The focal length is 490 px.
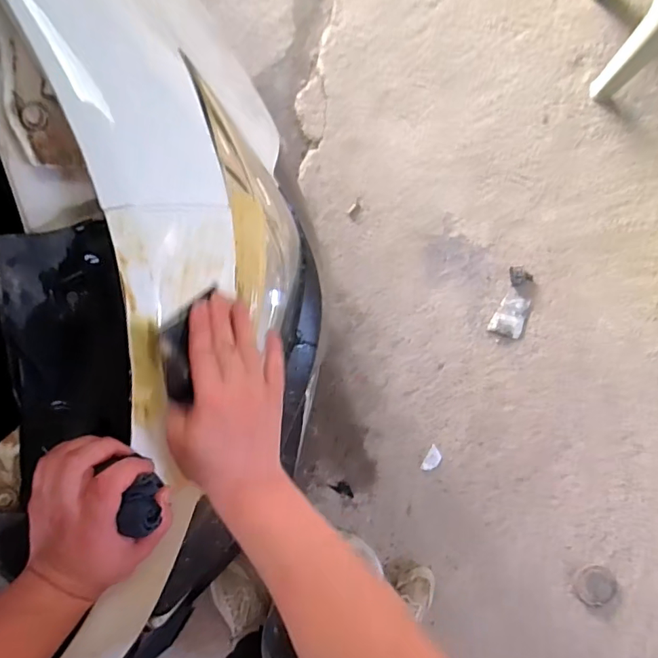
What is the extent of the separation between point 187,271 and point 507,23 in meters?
1.43

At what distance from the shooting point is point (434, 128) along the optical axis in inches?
55.35

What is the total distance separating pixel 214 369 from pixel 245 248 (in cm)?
13.1

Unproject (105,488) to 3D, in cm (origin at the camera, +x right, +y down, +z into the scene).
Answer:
(-16.8, 12.2, 35.8)

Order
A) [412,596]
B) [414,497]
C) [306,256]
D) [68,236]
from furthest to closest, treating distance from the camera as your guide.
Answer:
[414,497] → [412,596] → [306,256] → [68,236]

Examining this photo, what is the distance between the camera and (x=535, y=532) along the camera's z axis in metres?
1.25

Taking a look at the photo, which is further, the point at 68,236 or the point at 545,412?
the point at 545,412

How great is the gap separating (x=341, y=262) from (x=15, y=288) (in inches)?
39.17

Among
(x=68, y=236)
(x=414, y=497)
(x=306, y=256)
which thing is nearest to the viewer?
(x=68, y=236)

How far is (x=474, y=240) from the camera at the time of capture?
1.36 m

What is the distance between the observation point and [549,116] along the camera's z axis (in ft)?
4.62

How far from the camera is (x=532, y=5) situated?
1.46m

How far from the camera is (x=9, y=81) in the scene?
40.6cm

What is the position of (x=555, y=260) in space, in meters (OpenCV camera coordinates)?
(0.617, -0.172, 1.348)

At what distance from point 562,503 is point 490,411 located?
0.29 m

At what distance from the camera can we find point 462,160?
139.2cm

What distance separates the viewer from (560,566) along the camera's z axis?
122.7 cm

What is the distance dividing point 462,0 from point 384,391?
1.09 metres

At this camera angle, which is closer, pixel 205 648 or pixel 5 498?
pixel 5 498

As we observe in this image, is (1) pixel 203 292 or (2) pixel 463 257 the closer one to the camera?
(1) pixel 203 292

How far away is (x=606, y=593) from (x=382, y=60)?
1.56 m

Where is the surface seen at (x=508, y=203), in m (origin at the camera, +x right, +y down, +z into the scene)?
(0.492, -0.328, 1.383)

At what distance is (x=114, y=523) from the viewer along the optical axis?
36.4cm
